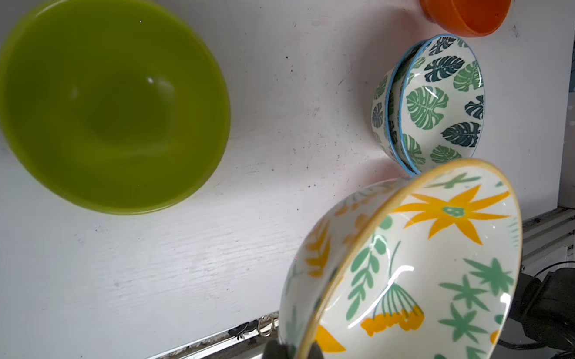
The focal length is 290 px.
- Give the depth of the tilted yellow-flower ceramic bowl near <416, 287> relative to the camera. (Unit: cm) Round it. Tell me briefly.
- Along the camera's viewing axis, the tilted yellow-flower ceramic bowl near <416, 287> is 15cm out.
- Give the depth of point <565, 72> relative to the camera. (Unit: cm) Round it. Tell me briefly.
- Along the camera's viewing axis, point <565, 72> is 49cm out.
- Give the depth of point <203, 331> relative to the camera. (Unit: cm) Round it. Tell me briefly.
- Along the camera's viewing axis, point <203, 331> is 25cm out.
- Give the depth of point <268, 40> relative to the camera. (Unit: cm) Round it. Tell me briefly.
- Along the camera's viewing axis, point <268, 40> is 25cm out.
- Give the depth of point <483, 266> relative to the camera. (Unit: cm) Round it. Tell me briefly.
- Along the camera's viewing axis, point <483, 266> is 13cm out.
- Give the depth of point <297, 344> relative to the camera. (Unit: cm) Round it. Tell me briefly.
- Along the camera's viewing axis, point <297, 344> is 8cm out.
- Given 10cm, is point <273, 9> nearer the camera than that? (Y/N)
- N
